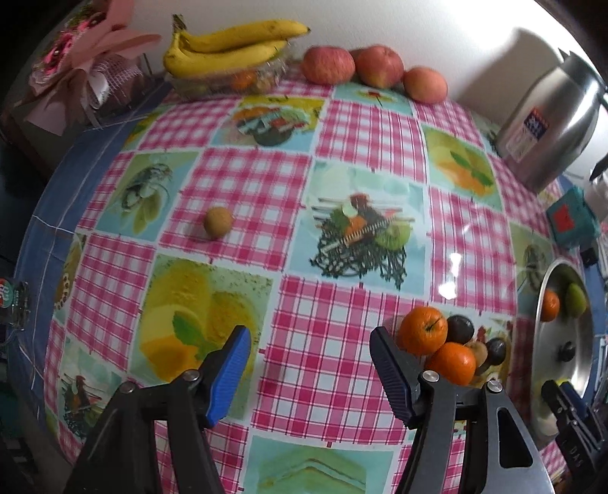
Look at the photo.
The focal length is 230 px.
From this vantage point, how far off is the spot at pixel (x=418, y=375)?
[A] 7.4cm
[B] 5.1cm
[A]
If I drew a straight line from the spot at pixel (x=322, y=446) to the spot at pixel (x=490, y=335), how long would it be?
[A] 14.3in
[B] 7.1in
[B]
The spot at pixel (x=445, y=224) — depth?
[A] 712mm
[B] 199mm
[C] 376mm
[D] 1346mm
[B]
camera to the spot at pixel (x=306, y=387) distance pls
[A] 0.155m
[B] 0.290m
[A]
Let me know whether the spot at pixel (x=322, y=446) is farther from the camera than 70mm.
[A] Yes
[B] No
[A]
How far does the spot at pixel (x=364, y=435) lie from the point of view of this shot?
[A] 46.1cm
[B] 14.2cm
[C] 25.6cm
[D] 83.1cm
[B]
